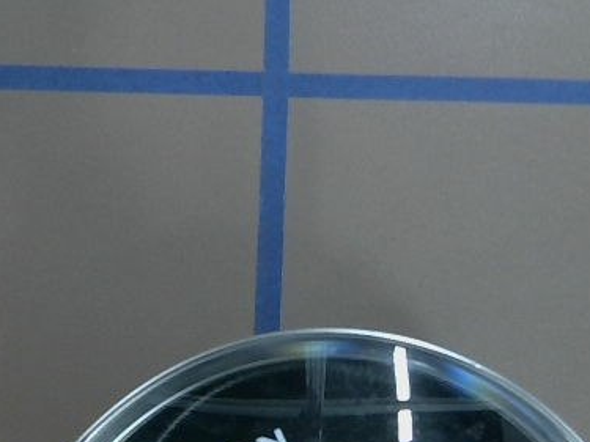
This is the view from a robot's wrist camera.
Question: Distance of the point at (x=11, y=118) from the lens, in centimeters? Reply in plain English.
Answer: The point at (x=11, y=118) sits about 29.6 cm away.

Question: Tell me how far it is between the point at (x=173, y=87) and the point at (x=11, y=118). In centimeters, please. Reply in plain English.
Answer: Looks like 6.6 cm.

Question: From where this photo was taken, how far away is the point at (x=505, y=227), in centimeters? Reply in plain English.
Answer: About 29.2 cm.

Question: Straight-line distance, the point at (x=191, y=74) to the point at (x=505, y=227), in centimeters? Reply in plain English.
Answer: Approximately 14.0 cm.

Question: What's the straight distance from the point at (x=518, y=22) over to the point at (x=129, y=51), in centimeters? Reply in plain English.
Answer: The distance is about 15.8 cm.

